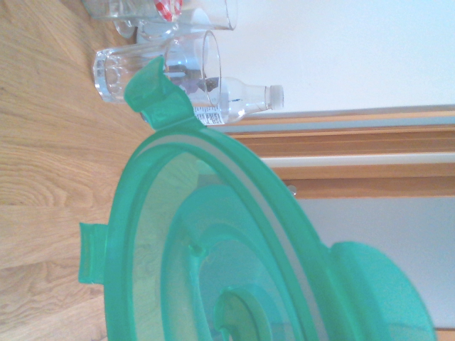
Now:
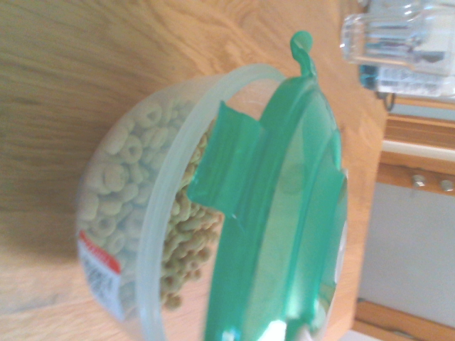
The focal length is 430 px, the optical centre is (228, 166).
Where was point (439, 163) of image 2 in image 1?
[285, 172]
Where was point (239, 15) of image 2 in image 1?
out of view
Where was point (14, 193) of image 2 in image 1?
out of view
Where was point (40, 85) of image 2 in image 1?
out of view
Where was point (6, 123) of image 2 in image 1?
out of view
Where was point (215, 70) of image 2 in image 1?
out of view
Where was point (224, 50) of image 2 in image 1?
out of view
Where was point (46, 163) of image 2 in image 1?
out of view
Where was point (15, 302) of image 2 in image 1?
out of view
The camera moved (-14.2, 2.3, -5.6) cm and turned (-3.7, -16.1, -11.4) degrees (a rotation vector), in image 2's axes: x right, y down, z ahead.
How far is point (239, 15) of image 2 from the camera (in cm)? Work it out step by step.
Same point in image 1: out of view, so can't triangulate
Estimated depth: about 33.9 cm
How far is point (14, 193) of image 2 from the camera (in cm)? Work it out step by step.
Same point in image 1: out of view, so can't triangulate
Estimated depth: about 19.6 cm
